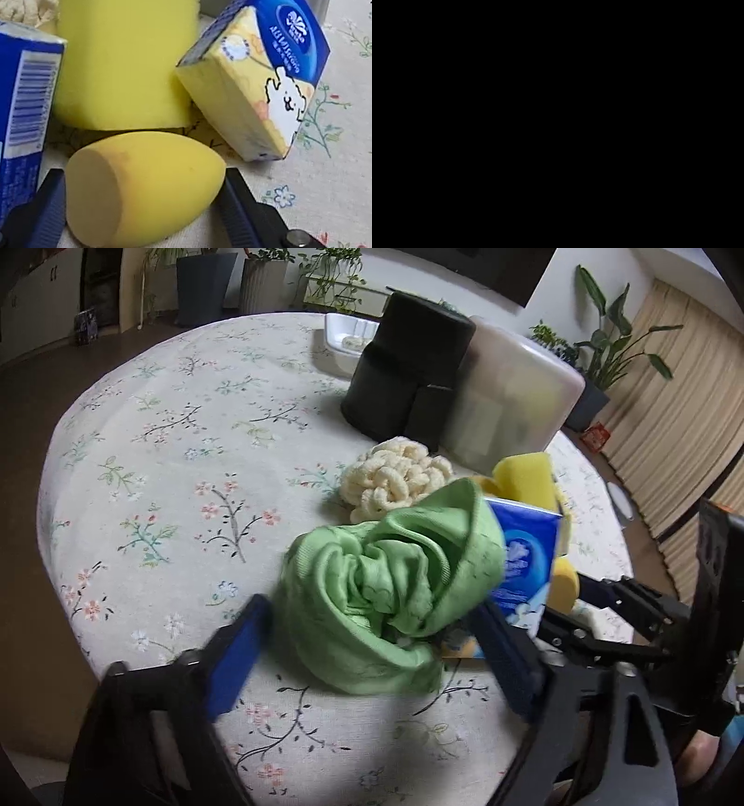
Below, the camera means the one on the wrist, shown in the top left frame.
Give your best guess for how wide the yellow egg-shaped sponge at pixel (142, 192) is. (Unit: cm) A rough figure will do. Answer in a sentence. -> The yellow egg-shaped sponge at pixel (142, 192) is approximately 5 centimeters in width.
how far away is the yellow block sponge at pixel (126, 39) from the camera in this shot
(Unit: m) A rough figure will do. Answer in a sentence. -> The estimated depth of the yellow block sponge at pixel (126, 39) from the camera is 0.11 meters.
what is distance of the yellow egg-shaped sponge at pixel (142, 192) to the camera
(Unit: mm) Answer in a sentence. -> The yellow egg-shaped sponge at pixel (142, 192) sits 88 millimeters from the camera.
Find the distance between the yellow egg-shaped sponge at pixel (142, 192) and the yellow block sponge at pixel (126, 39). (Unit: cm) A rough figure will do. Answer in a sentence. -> The segment joining the yellow egg-shaped sponge at pixel (142, 192) and the yellow block sponge at pixel (126, 39) has a length of 5 centimeters.
